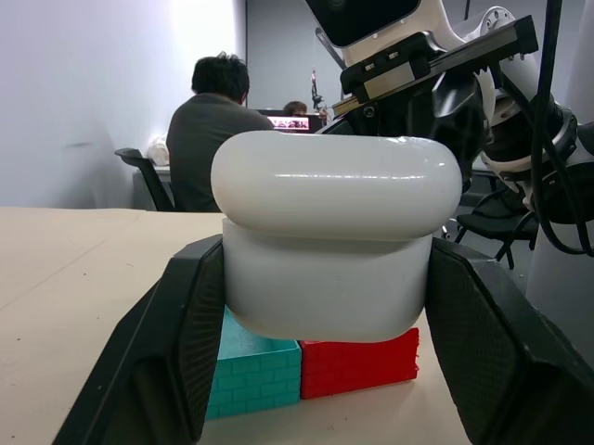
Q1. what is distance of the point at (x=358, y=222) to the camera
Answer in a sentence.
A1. From the viewpoint of this photo, the point at (x=358, y=222) is 3.0 inches away.

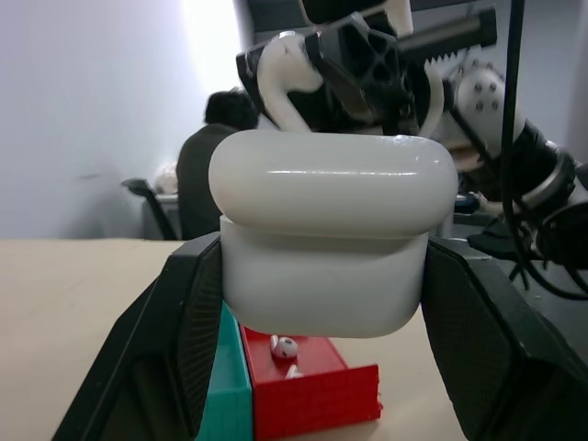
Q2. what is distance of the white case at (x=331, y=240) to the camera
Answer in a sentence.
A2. From the viewpoint of this photo, the white case at (x=331, y=240) is 3.3 inches away.

